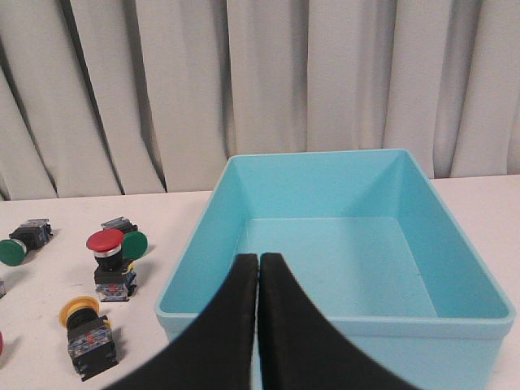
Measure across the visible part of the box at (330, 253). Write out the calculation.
True size ≈ 25.1 cm
Opposite edges: (196, 227), (498, 286)
Size in the image = √((498 - 196)² + (286 - 227)²) = 308 px
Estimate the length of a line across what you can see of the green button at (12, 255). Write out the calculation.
True size ≈ 3.5 cm
Opposite edges: (12, 240), (12, 266)
Size in the image = 266 - 240 = 26 px
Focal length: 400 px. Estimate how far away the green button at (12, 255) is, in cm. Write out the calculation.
Depth = focal length · true size / size in the image = 400 · 3.5 / 26 = 53.8 cm
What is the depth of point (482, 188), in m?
0.629
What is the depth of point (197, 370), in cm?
6.0
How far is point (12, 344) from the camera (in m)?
0.404
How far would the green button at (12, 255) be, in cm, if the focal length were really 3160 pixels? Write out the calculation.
Depth = focal length · true size / size in the image = 3160 · 3.5 / 26 = 425.4 cm
